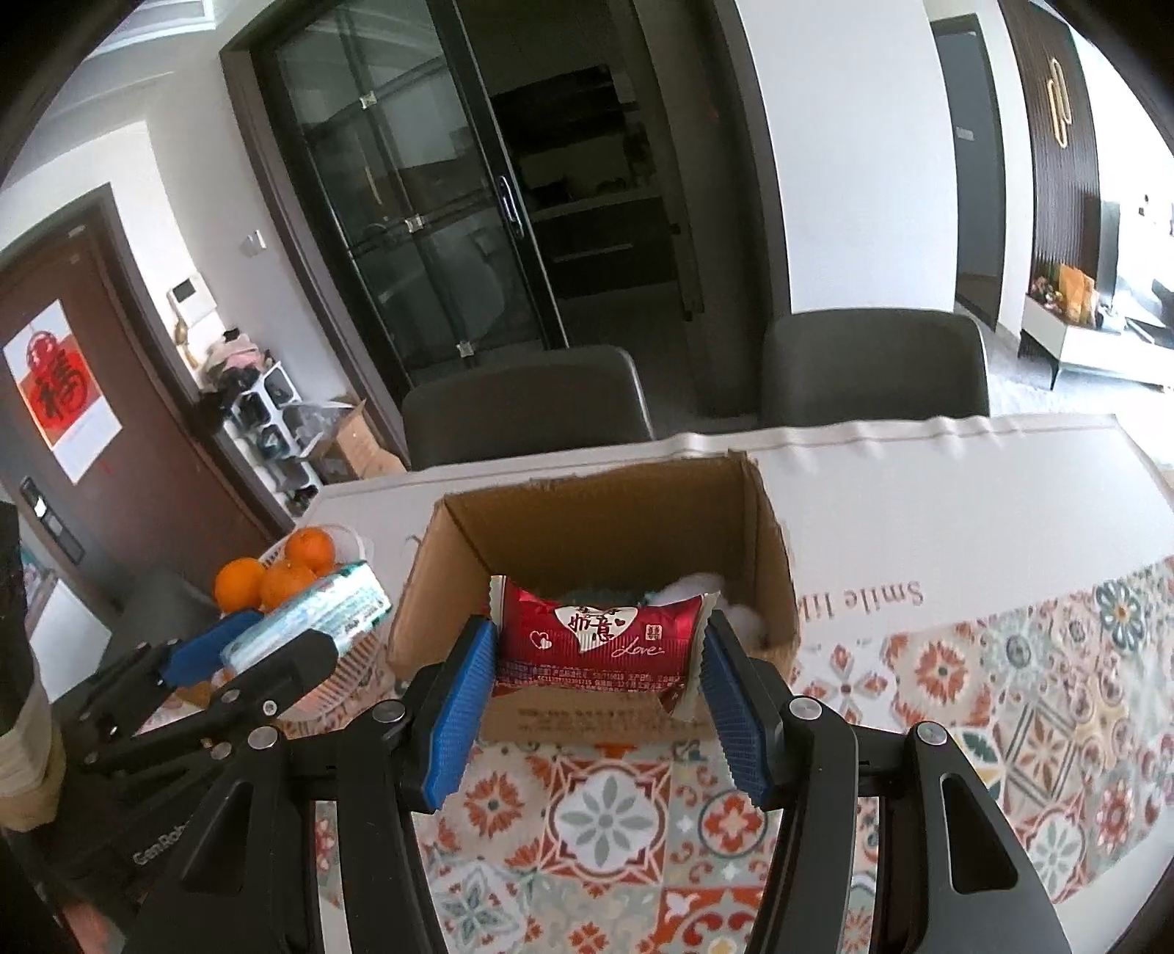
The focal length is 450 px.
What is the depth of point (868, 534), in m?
0.387
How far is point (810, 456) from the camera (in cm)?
48.3
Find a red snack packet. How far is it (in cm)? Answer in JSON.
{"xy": [548, 643], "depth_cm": 11.1}
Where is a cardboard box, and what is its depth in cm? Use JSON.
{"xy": [352, 455], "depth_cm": 158.8}
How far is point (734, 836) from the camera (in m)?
0.241
